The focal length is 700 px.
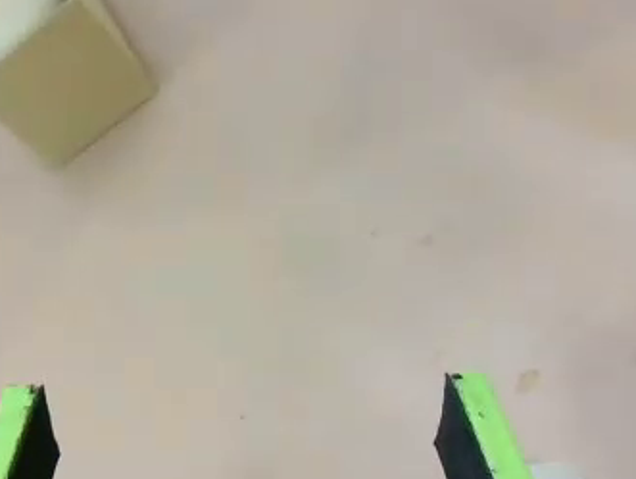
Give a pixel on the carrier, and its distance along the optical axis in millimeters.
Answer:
[47,79], 366 millimeters

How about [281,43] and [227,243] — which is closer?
[227,243]

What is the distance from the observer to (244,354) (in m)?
0.326

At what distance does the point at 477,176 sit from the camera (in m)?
0.326

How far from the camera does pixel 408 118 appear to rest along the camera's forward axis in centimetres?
35.0

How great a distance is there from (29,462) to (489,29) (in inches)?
12.57

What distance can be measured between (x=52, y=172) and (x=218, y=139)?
0.380ft

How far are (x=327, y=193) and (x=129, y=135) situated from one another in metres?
0.137

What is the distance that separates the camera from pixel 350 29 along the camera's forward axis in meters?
0.385

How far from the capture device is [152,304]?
35.3cm

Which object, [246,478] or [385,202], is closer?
[246,478]

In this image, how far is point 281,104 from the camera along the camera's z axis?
379mm

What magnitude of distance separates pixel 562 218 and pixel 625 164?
1.61 inches

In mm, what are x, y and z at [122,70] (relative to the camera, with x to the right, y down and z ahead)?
(-112, -99, 388)

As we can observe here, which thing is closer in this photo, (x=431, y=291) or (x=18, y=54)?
(x=431, y=291)

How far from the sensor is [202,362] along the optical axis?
330 millimetres

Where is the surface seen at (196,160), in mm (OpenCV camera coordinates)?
(-66, -44, 382)

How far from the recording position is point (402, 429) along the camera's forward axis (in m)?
0.289
